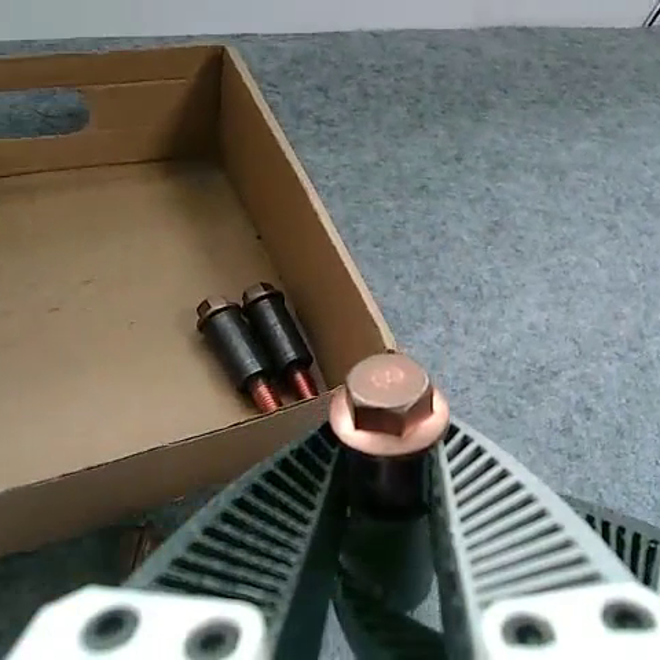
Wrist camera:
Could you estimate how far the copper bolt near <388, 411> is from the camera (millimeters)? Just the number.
107
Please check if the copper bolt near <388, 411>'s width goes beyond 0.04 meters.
no
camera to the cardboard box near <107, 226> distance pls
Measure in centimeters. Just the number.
31.1
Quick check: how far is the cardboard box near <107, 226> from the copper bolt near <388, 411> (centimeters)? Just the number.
25.9
